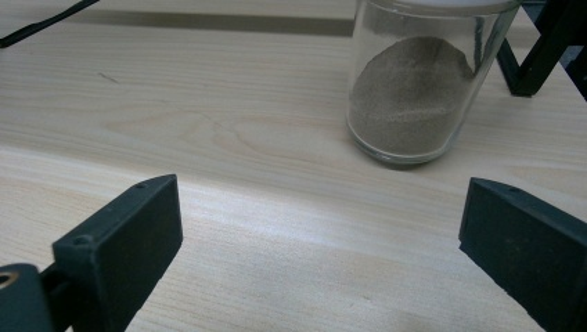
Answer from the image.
Q: Compute the depth of the spot at [128, 285] in camera coordinates. Measure in centimetres. Answer in JSON.
A: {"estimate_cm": 6.5}
Q: What is the Euclidean distance between the spot at [373, 118] and the spot at [278, 168] (centimetres)? Answer in JSON.
A: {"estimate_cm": 7.9}
Q: Compare the spot at [385, 299] with the spot at [238, 154]: which one is closer to the camera? Answer in JSON.
A: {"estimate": "spot at [385, 299]"}
Q: Based on this photo, what's the distance between the spot at [238, 154] and the spot at [410, 18] (centimetres)? Answer in JSON.
A: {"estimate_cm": 15.3}
Q: Give me the depth of the spot at [373, 118]. Measure in centimetres. Answer in JSON.
A: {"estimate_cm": 20.9}
Q: Compute the depth of the spot at [410, 18] in camera coordinates. Measure in centimetres. Answer in JSON.
A: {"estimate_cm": 15.6}
